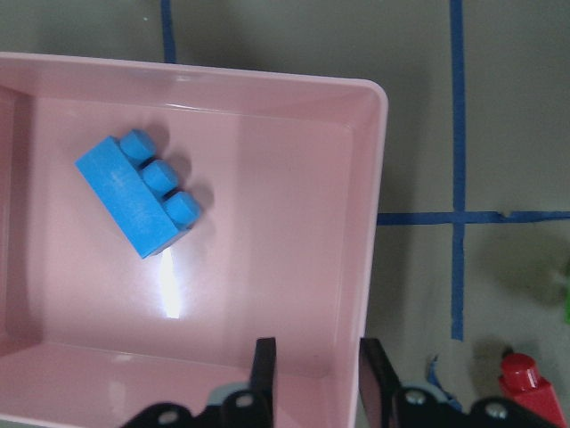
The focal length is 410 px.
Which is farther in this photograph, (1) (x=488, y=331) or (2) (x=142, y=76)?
(1) (x=488, y=331)

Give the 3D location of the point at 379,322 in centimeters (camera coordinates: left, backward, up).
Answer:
(-7.7, -35.6, -9.6)

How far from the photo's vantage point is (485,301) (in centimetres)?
34.8

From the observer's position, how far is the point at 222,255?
0.359 m

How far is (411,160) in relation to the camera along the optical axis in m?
0.345

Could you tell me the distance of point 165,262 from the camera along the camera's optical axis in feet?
1.190

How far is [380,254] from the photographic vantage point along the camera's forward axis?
0.352 meters

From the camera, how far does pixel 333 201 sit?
34.9 cm

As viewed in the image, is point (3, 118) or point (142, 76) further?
point (3, 118)

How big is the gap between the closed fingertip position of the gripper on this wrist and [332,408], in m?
0.177

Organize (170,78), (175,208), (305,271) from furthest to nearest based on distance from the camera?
1. (305,271)
2. (175,208)
3. (170,78)

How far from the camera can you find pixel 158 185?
0.334 meters

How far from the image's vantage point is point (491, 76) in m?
0.336

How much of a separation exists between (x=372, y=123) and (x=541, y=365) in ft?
0.855

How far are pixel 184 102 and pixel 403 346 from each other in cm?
27.7

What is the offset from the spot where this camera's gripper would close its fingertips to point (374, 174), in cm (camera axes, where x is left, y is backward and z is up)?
(-4.0, -8.9, 8.2)

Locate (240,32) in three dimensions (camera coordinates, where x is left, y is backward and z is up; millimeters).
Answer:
(43, -348, 151)

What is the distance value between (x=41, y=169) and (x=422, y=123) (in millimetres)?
334

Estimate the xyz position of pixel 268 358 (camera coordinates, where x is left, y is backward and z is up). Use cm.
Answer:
(0.7, -14.1, -5.0)

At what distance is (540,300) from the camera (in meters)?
0.345

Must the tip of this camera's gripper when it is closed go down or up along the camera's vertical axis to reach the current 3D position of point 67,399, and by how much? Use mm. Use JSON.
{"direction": "down", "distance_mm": 79}

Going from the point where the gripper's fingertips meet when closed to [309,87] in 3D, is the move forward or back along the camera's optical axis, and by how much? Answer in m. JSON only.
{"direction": "forward", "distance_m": 0.096}

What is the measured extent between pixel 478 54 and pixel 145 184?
29.1cm

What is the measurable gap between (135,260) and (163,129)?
0.118 m

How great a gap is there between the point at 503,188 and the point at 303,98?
188mm

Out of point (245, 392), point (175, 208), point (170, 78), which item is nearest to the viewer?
point (245, 392)

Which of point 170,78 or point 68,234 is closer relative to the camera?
point 170,78
